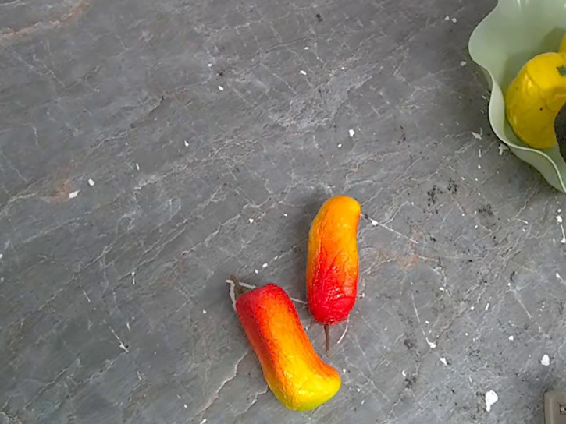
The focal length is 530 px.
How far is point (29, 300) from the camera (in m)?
0.338
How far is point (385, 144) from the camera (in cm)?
43.6
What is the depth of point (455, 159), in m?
0.441
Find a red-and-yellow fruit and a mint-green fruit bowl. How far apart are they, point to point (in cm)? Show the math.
Red-and-yellow fruit: at (303, 380), depth: about 31.1 cm
Mint-green fruit bowl: at (527, 22), depth: about 47.3 cm
Offset across the image: about 31.5 cm
Depth offset = 47.3 - 31.1 = 16.2 cm
Total distance = sqrt(offset across the image^2 + depth offset^2) = sqrt(31.5^2 + 16.2^2) = 35.4 cm
